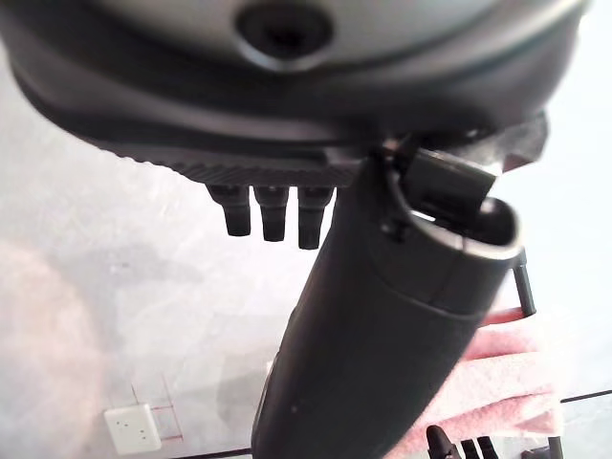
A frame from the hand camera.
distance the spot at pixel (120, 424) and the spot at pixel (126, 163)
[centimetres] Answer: Approx. 49.5 centimeters
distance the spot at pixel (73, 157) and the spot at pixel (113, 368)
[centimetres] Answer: Approx. 38.0 centimeters
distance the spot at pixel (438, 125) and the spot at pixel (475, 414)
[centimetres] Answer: Approx. 42.5 centimeters
